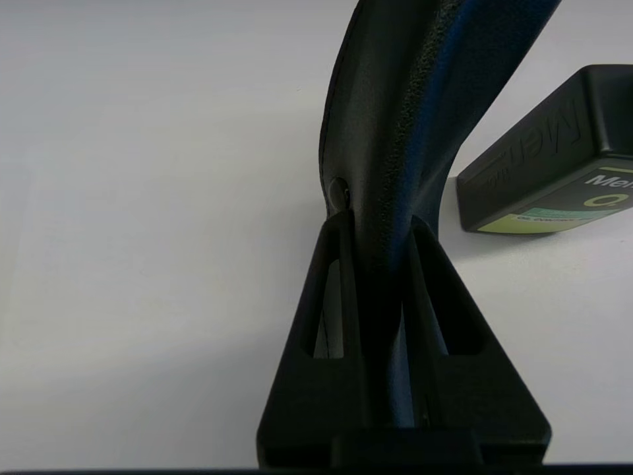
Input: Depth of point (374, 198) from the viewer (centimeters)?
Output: 8.7 cm
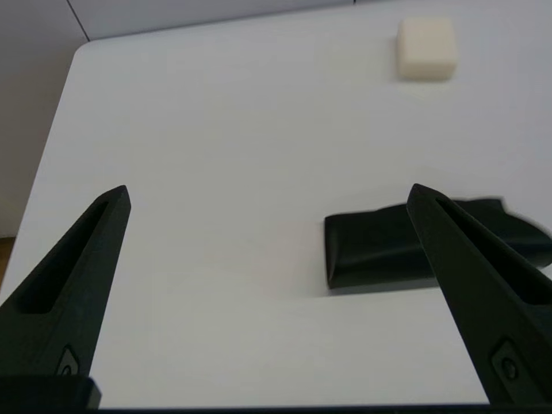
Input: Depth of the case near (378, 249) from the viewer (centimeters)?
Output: 30.9 cm
